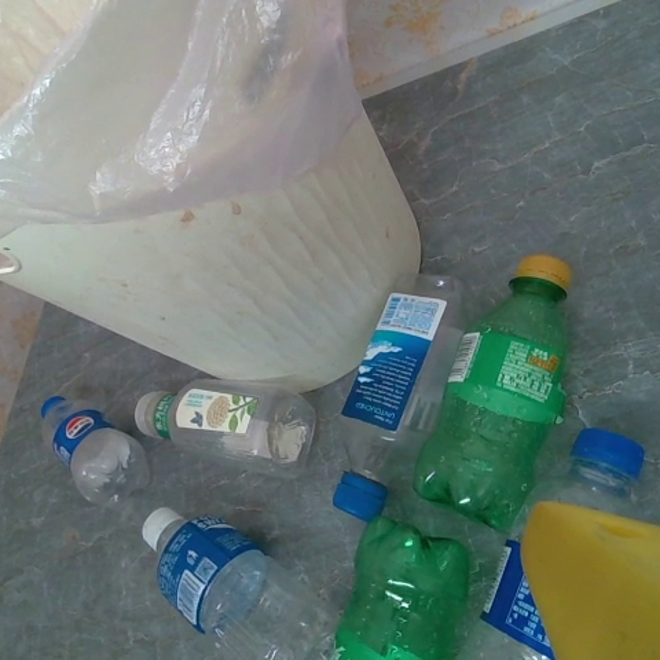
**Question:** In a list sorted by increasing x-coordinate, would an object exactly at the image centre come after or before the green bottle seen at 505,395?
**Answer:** Before.

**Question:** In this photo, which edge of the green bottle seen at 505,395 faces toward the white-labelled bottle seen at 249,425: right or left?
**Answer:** Left.

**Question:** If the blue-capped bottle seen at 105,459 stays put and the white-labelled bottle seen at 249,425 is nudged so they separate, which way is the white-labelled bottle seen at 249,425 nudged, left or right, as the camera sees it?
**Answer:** Right.

